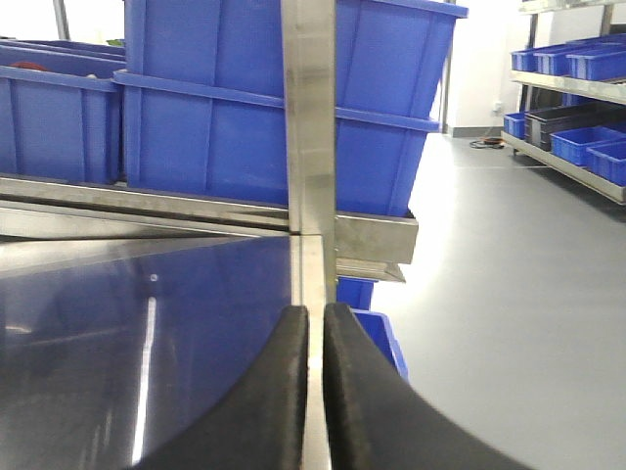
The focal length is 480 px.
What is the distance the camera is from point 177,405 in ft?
1.185

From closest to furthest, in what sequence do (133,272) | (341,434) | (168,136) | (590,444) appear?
(341,434) < (133,272) < (168,136) < (590,444)

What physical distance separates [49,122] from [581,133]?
374.1 cm

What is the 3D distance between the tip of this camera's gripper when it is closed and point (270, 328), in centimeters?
34.6

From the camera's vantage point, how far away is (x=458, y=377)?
5.068ft

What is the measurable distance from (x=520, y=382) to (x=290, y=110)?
4.284 ft

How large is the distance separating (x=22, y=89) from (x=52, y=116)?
2.03 inches

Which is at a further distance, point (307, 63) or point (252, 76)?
point (252, 76)

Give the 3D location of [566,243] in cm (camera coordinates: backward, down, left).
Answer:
(-259.3, 13.6, -135.9)

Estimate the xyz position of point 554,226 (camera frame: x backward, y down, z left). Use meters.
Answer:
(-2.824, 0.051, -1.407)

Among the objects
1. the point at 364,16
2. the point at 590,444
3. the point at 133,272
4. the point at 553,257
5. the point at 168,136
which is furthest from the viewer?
the point at 553,257

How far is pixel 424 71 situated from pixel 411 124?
76 millimetres

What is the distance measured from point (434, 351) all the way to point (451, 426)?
173.0cm

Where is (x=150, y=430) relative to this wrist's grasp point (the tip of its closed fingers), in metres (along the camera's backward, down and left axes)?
(-0.218, 0.118, 0.112)

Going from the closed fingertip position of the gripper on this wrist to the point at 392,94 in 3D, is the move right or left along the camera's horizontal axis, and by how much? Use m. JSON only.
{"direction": "right", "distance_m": 0.119}

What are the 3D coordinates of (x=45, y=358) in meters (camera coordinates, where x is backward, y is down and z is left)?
(-0.413, 0.120, 0.225)

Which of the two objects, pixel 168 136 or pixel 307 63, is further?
pixel 168 136

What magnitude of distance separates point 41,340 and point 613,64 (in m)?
3.531

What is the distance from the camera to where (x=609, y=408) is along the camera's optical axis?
1400 millimetres

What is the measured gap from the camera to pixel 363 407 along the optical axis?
0.241ft

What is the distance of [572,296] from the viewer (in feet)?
6.717

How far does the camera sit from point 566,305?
197.8cm

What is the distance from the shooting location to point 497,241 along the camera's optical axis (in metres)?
2.632

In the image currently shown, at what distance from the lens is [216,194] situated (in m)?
0.759

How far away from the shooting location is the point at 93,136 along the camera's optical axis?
2.401 ft

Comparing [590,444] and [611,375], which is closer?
[590,444]

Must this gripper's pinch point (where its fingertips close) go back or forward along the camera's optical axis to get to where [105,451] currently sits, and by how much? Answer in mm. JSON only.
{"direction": "forward", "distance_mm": 200}
